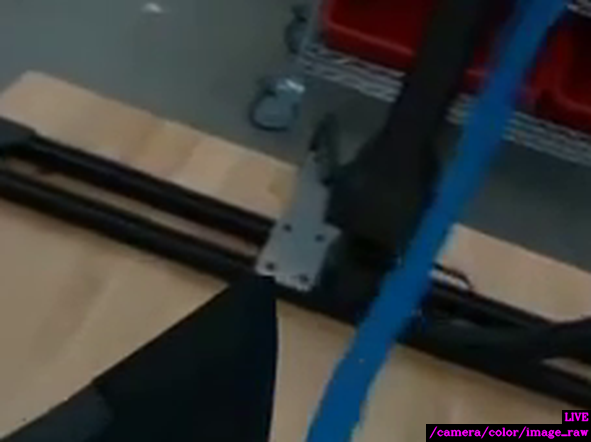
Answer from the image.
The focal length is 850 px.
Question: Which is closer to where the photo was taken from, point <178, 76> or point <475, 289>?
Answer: point <475, 289>

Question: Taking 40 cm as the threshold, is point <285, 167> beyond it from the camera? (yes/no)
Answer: yes

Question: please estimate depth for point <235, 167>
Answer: ~85.2 cm

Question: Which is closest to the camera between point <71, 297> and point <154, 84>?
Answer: point <71, 297>

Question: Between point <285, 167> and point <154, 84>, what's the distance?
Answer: ~140.6 cm

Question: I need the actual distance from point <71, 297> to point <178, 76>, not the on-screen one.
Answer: ~163.5 cm

